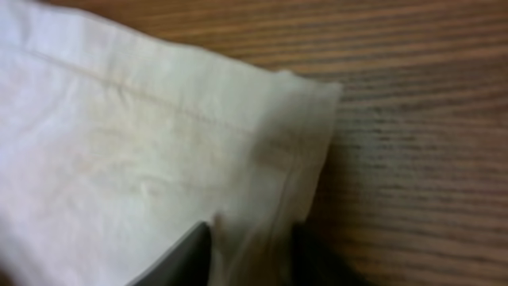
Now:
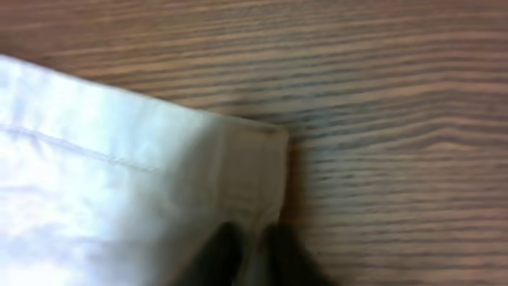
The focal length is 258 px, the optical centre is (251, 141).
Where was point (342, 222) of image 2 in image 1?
[398, 185]
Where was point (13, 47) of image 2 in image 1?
[113, 14]
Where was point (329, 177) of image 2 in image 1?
[387, 138]
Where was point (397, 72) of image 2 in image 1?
[473, 34]
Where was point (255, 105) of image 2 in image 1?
[316, 64]
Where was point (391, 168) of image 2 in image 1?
[459, 133]
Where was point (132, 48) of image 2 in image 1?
[206, 13]
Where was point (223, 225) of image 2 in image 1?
on the gripper
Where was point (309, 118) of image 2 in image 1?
[370, 79]
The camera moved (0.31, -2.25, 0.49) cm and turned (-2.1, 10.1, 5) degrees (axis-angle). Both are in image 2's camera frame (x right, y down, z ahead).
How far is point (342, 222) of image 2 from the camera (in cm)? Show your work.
Match in image 1: (398, 185)
Lens distortion: small
Without the rotation = (398, 185) rotated by (2.1, -10.1, -5) degrees = (345, 162)
Disparity in y = 162 − 222 = -60 px
Pixels from centre = 162 − 141 = 21 px
Depth = (focal length × move down − pixels from centre × move ahead) ÷ disparity = (258 × (-2.25) − 21 × 0.49) ÷ (-60) = (-580.5 − 10.29) ÷ (-60) = -590.79 ÷ (-60) = 9.8 cm
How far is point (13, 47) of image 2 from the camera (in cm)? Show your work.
Match in image 1: (113, 14)
Lens distortion: small
Without the rotation = (113, 14) rotated by (2.1, -10.1, -5) degrees = (31, 1)
Disparity in y = 1 − 47 = -46 px
Pixels from centre = 1 − 141 = -140 px
Depth = (focal length × move down − pixels from centre × move ahead) ÷ disparity = (258 × (-2.25) − (-140) × 0.49) ÷ (-46) = (-580.5 − (-68.6)) ÷ (-46) = -511.9 ÷ (-46) = 11.1 cm
